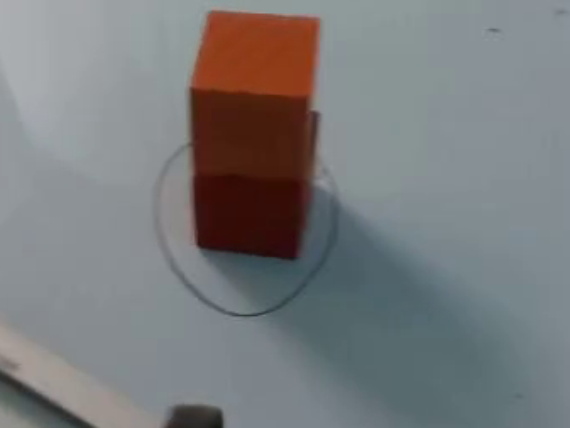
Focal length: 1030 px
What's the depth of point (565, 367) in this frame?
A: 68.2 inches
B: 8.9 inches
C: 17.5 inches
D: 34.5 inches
C

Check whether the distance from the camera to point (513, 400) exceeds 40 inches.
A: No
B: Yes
A

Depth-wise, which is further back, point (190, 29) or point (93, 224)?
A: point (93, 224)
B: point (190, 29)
B

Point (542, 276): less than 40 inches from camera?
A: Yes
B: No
A

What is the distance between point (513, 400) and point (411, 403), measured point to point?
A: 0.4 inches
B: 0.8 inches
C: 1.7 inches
C

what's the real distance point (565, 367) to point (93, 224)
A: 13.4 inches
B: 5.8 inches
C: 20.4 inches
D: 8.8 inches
D

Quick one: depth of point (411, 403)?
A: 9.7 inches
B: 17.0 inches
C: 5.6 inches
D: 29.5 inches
B

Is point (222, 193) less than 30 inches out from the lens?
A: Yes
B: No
A

